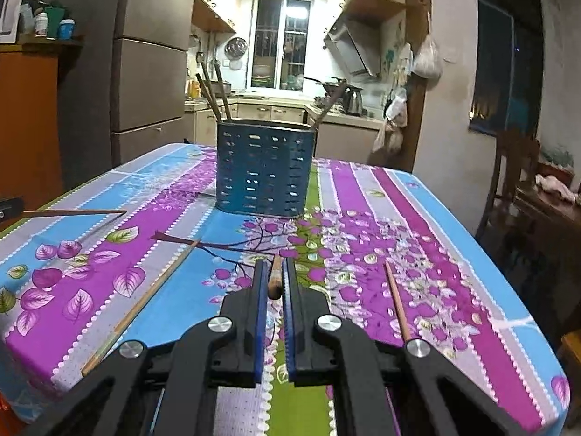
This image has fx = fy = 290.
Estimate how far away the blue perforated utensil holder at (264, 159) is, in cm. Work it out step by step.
Real size ≈ 14.1 cm
Edge pixels: (217, 164), (309, 171)
Size in the image = √((309 − 217)² + (171 − 164)²) = 92 px
Depth = focal length × real size ÷ size in the image = 290 × 14.1 ÷ 92 = 44.4 cm
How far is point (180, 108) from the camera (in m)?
1.35
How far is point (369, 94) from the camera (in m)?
2.41
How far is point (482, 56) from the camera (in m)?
1.30
